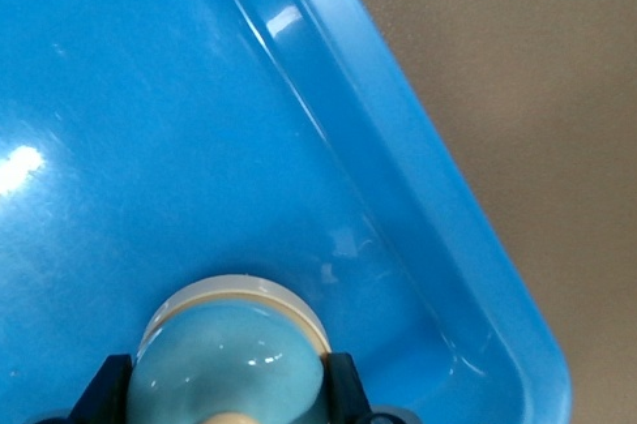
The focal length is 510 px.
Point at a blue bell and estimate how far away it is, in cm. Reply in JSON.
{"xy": [229, 399], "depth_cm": 12.4}
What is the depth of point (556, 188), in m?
0.169
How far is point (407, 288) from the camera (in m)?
0.170
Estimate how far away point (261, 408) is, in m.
0.125
